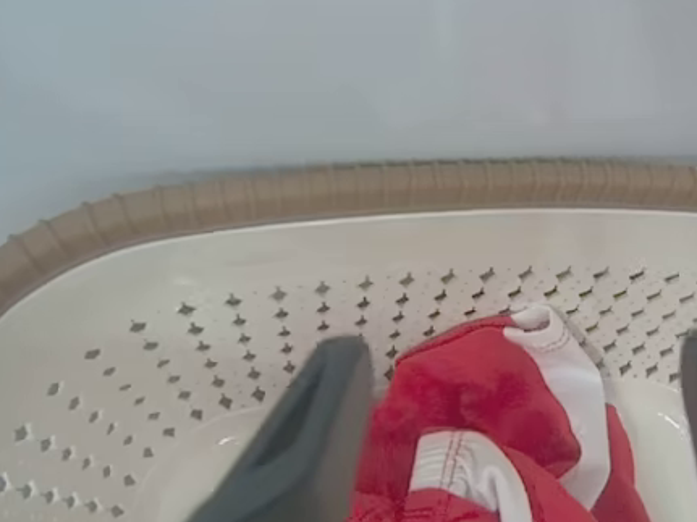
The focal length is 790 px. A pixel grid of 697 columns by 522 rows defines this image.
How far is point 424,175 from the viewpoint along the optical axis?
0.230 meters

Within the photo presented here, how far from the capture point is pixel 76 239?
0.729ft

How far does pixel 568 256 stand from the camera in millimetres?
261

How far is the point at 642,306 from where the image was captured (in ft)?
0.907
